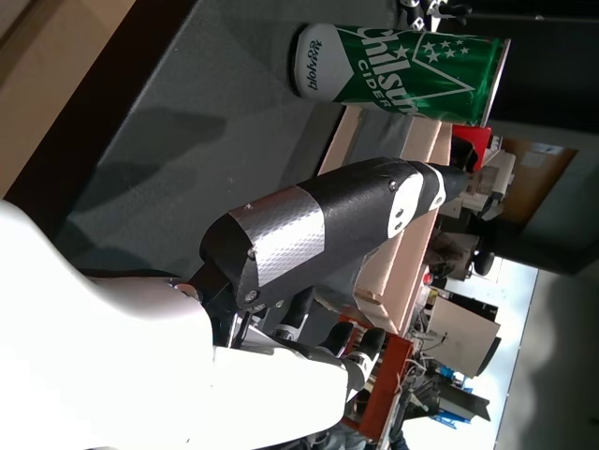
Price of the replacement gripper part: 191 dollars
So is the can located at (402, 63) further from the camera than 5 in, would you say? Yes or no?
yes
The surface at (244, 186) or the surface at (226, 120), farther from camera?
the surface at (244, 186)
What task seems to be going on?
The robot hand seems to be reaching for a drink can.
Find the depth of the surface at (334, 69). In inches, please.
~9.6 in
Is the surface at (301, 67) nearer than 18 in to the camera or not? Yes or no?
yes
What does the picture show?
A sideways view of a black and white robot hand near a green and white Chilsung Cider can on a dark surface, with a cluttered room behind.
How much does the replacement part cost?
191 dollars
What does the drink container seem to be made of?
It seems to be made of metal.
